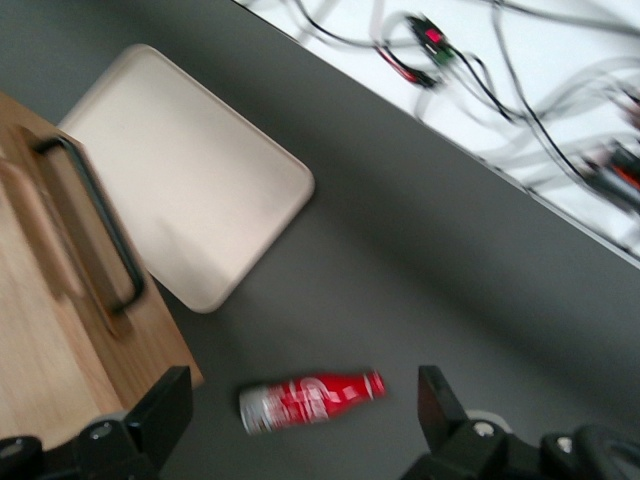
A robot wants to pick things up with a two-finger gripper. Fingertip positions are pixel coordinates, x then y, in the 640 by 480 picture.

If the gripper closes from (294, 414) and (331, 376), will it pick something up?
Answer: No

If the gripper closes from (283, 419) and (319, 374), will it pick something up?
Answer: No

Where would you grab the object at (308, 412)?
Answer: [[308, 368], [318, 422]]

